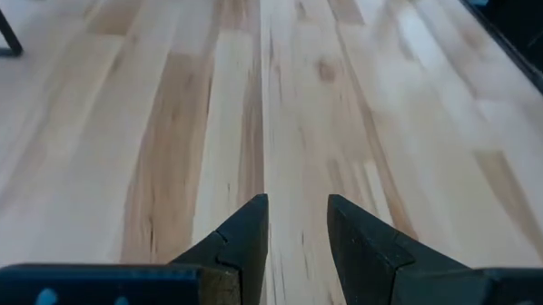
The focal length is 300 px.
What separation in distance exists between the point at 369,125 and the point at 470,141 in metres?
0.097

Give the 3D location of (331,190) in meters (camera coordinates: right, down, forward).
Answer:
(0.043, 0.027, 0.211)

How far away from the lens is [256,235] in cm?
7.5

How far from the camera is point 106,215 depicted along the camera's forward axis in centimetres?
17.7

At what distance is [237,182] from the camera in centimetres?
20.4

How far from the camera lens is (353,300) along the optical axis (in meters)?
0.082

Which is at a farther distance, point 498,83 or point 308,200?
point 498,83

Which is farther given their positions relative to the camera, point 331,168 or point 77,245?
point 331,168

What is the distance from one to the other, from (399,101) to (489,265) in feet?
0.518

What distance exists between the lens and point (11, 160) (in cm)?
19.1

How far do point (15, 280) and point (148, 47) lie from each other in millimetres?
286

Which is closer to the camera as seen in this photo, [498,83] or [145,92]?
[145,92]

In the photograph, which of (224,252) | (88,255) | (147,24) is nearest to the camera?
(224,252)

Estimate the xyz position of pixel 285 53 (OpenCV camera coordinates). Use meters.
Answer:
(0.015, -0.104, 0.308)

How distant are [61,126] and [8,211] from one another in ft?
0.222

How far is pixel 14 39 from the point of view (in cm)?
24.6

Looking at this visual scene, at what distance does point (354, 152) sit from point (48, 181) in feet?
0.705

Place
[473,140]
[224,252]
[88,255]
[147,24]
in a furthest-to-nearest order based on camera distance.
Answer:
[147,24] → [473,140] → [88,255] → [224,252]

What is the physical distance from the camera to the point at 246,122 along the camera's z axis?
23.9cm

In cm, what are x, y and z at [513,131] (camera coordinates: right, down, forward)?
(23.6, -2.1, 28.1)

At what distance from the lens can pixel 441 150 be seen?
0.251m

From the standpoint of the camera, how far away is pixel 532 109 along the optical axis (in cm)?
30.8

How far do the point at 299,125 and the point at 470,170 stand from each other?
148 millimetres
